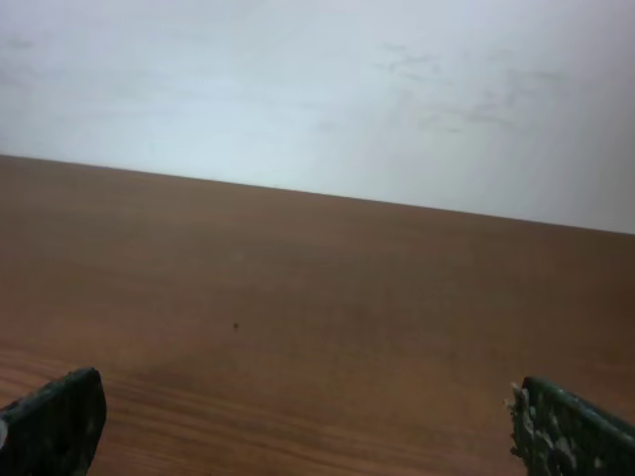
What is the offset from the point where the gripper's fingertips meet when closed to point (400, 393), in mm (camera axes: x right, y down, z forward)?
(62, 81, 224)

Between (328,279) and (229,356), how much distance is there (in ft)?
0.47

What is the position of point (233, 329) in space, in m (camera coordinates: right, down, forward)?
(-0.072, 0.079, 0.367)

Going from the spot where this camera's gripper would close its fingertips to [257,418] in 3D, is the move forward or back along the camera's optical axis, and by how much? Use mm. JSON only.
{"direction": "forward", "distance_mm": 196}

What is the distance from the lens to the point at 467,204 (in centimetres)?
61.2

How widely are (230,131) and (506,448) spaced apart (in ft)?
1.68

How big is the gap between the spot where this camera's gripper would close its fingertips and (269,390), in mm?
233

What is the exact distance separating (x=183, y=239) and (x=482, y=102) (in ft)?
1.34

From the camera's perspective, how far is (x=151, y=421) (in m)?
0.28

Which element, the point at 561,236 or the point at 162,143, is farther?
the point at 162,143

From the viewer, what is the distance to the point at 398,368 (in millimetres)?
341

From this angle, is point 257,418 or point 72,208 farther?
point 72,208

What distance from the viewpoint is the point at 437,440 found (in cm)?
28.6

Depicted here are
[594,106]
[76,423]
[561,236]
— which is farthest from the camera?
[561,236]

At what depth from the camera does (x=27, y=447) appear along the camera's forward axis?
69 millimetres

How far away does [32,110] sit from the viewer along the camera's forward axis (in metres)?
0.65

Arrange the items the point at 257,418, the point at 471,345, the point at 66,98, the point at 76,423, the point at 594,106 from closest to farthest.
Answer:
1. the point at 76,423
2. the point at 257,418
3. the point at 471,345
4. the point at 594,106
5. the point at 66,98

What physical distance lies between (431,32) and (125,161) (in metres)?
0.48

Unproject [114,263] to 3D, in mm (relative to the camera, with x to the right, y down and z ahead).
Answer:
(-210, 27, 441)

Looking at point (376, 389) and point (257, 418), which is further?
point (376, 389)

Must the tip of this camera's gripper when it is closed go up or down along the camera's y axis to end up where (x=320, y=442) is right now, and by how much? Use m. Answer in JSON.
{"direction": "down", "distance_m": 0.098}

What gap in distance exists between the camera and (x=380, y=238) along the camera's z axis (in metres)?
0.53

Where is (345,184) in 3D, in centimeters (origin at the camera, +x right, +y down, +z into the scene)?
(4.2, -7.8, 62.7)

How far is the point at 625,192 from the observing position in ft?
1.87

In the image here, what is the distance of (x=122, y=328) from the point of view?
1.177 ft

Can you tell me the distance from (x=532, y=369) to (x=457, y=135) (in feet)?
1.08

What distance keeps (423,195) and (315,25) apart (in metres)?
0.27
